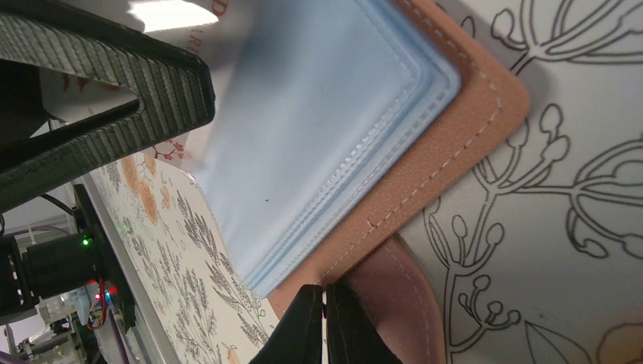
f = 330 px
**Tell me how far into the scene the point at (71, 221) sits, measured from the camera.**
0.444 m

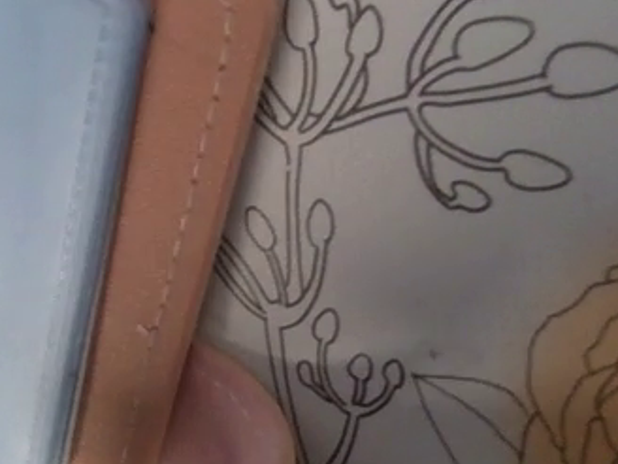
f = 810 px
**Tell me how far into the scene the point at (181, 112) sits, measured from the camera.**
0.079 m

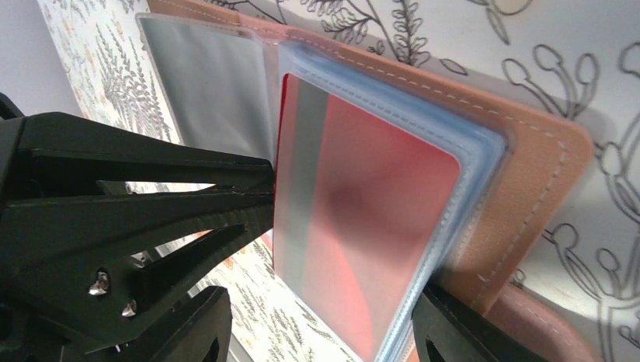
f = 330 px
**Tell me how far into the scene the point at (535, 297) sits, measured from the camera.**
0.076 m

